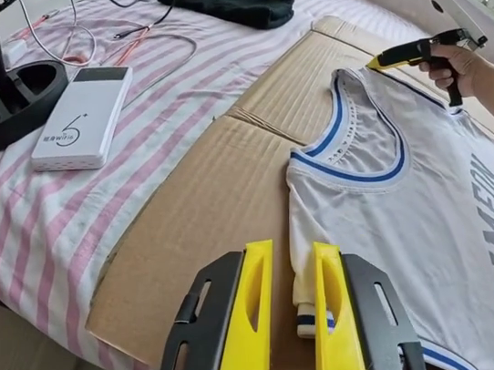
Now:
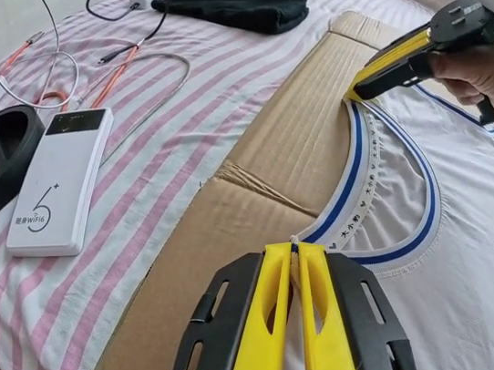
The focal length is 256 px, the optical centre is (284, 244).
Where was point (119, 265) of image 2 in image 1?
[141, 174]
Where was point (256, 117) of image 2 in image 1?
[253, 83]
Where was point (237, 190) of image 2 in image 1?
[242, 124]
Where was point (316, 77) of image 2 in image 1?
[302, 60]
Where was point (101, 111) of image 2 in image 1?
[124, 68]
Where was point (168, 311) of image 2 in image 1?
[187, 198]
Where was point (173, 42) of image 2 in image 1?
[180, 27]
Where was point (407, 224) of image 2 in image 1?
[382, 161]
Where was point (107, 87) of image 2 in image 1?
[124, 56]
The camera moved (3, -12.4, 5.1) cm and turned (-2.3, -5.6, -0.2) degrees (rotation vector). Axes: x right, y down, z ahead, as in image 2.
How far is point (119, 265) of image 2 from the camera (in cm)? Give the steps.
Match in image 1: (141, 174)
Lens distortion: too large to triangulate
Estimated depth ≈ 24.8 cm
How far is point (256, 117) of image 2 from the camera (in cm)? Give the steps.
Match in image 1: (253, 83)
Lens distortion: too large to triangulate
Estimated depth ≈ 35.7 cm
